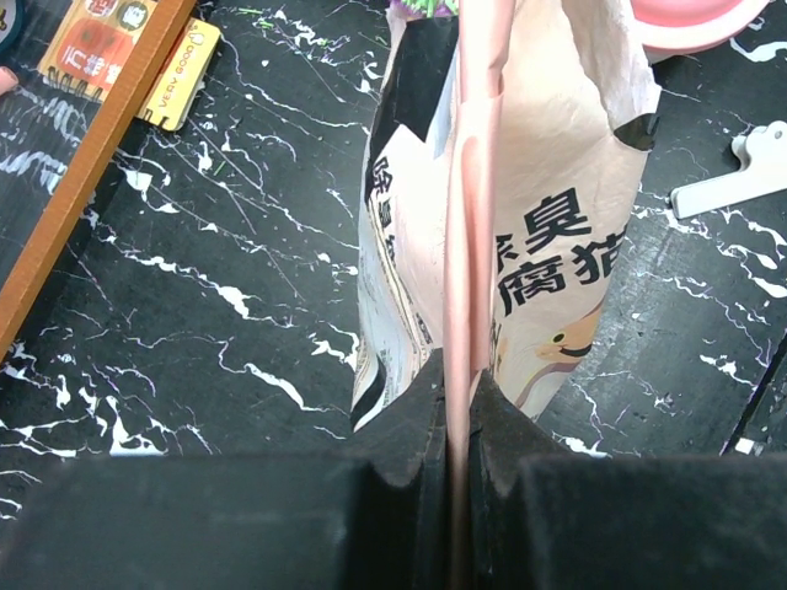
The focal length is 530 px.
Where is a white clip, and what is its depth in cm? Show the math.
Position in the image: (781, 165)
Endpoints: (765, 127), (782, 190)
Size in the image = sqrt((782 - 765)**2 + (190 - 127)**2) = 65 px
Real size ~ 4.5 cm
Distance = focal length * real size / size in the image = 530 * 4.5 / 65 = 36.7 cm
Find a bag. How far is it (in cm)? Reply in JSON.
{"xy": [524, 255], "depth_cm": 17.9}
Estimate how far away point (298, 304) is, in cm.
36.8
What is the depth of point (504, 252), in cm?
17.4
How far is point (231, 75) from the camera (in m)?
0.376
